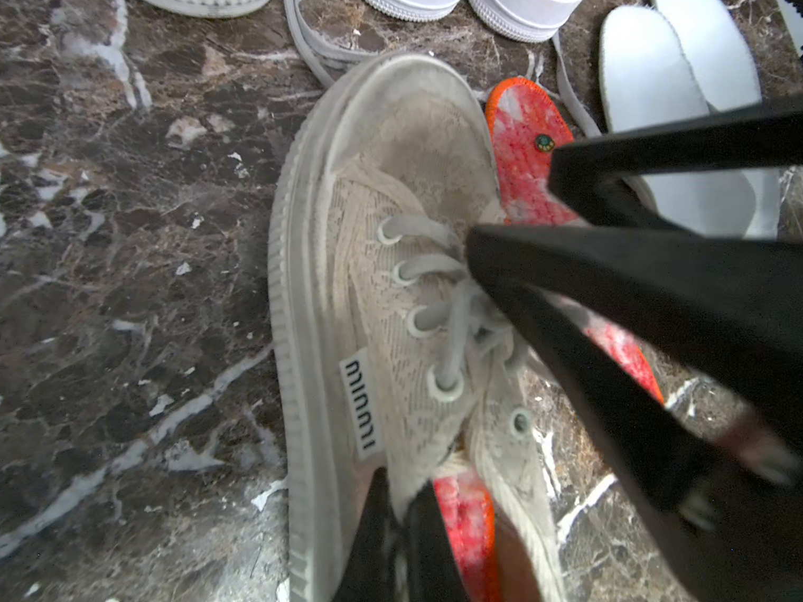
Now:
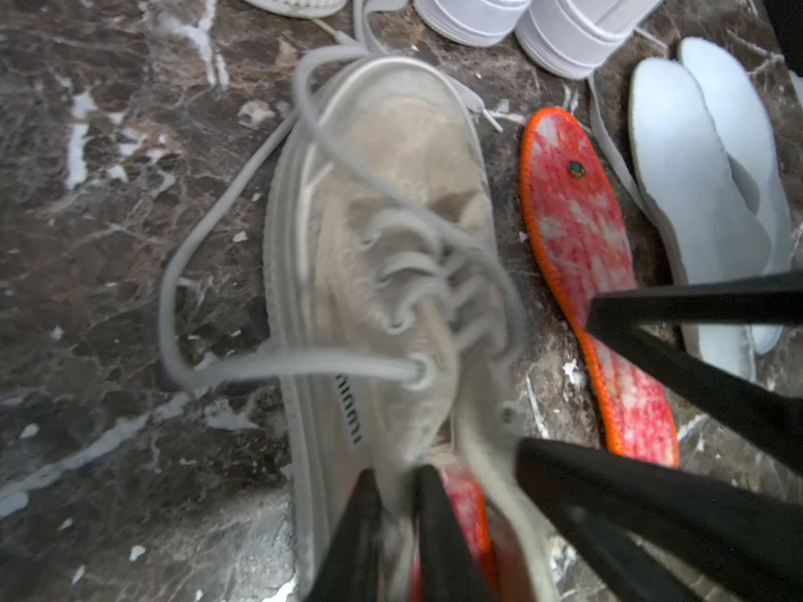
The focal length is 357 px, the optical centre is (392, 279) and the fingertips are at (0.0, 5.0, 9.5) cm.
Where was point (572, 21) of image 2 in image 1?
out of view
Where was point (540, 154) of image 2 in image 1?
[503, 132]
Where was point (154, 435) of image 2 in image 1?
[114, 488]
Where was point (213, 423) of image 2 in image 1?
[175, 466]
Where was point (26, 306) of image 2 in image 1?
out of view
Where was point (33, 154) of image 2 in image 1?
out of view
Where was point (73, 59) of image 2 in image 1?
out of view
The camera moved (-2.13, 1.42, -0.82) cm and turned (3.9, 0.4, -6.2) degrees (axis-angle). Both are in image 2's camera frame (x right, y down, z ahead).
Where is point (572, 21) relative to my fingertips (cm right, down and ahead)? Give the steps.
In image 1: out of view, so can't triangulate
Depth by eye: about 21.9 cm
Right of the camera: about 11.2 cm
Down from the camera: about -14.9 cm
Offset = (right, down, depth) - fingertips = (11.2, -14.9, 21.9) - (0.0, 5.0, 9.5) = (11.2, -19.9, 12.4) cm
Between the fingers? no
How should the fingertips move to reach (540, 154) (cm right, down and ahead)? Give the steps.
In image 1: (503, 132)
Lens distortion: small
Without the rotation = (503, 132) rotated by (-3.9, -0.4, 6.2) degrees = (511, 172)
Parallax in x = 511 - 540 = -29 px
Pixels from centre = 511 - 392 = 119 px
Depth = (focal length * move right - pixels from centre * move ahead) / parallax = (357 * (-2.13) - 119 * (-0.82)) / (-29) = (-760.41 - (-97.58)) / (-29) = -662.83 / (-29) = 22.9 cm
Right of the camera: about 9.5 cm
Down from the camera: about -7.5 cm
Offset = (right, down, depth) - fingertips = (9.5, -7.5, 22.9) - (0.0, 5.0, 9.5) = (9.5, -12.5, 13.4) cm
Between the fingers? no
